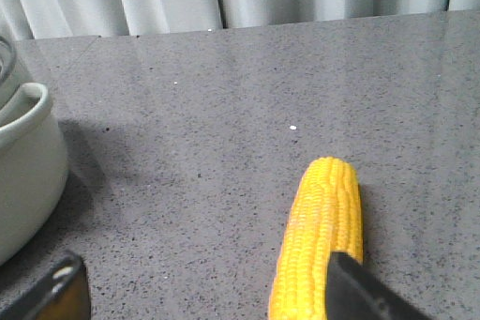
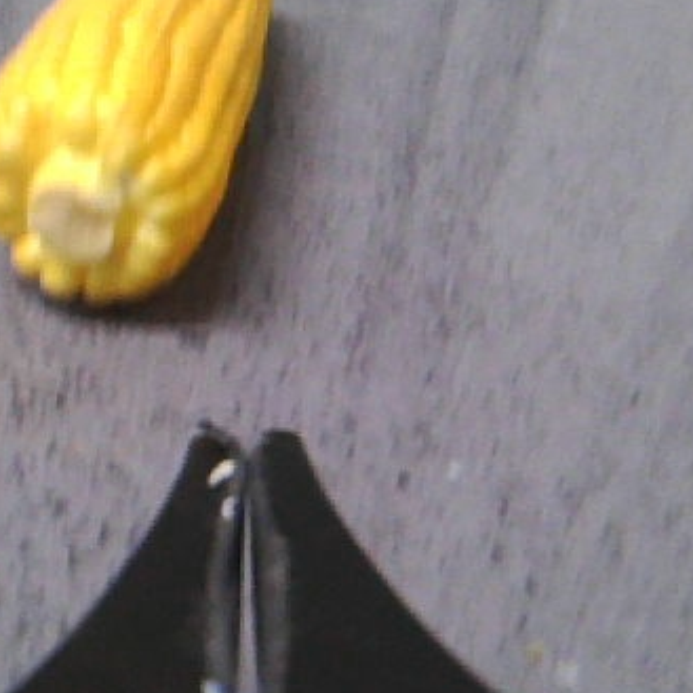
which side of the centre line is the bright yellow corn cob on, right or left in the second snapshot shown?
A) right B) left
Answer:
B
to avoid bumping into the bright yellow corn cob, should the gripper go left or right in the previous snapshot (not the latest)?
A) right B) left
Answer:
B
